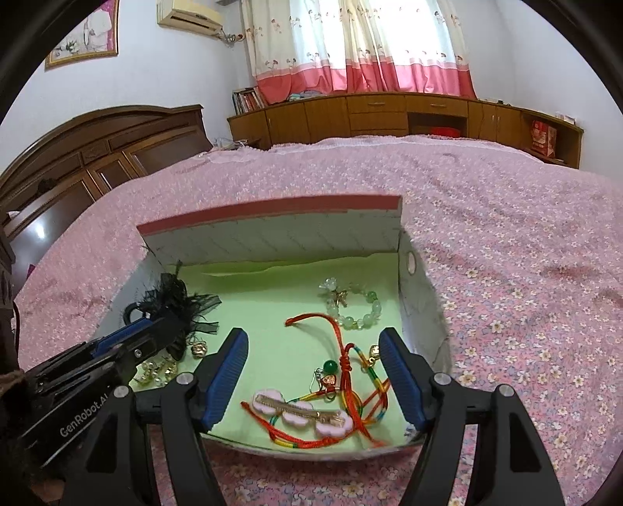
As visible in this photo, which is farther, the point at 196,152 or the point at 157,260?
the point at 196,152

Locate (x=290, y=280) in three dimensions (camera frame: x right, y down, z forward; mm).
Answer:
(-20, 10, 220)

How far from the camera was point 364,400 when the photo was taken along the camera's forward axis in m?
0.135

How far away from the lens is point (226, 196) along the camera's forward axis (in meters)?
0.457

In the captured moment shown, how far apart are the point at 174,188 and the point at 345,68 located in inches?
100.63

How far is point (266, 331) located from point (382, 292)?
105 millimetres

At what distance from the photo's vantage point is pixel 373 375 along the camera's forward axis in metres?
0.146

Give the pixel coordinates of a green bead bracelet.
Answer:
(354, 308)

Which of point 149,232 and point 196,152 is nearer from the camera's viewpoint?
point 149,232

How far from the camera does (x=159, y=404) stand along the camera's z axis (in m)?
0.063

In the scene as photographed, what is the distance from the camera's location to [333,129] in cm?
209.8

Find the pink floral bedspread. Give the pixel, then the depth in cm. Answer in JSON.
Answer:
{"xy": [505, 253], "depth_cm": 20.0}

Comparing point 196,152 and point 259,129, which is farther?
point 259,129

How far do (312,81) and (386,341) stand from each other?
9.557 feet

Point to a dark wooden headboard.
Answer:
(97, 156)

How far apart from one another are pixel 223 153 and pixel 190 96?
3.708ft

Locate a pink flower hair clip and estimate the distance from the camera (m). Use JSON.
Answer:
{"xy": [302, 413], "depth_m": 0.128}

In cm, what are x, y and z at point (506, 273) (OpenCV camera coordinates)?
(19.2, 0.3, 17.8)

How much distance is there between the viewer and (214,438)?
8.9 cm

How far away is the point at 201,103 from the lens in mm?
1665

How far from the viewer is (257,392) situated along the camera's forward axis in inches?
5.76
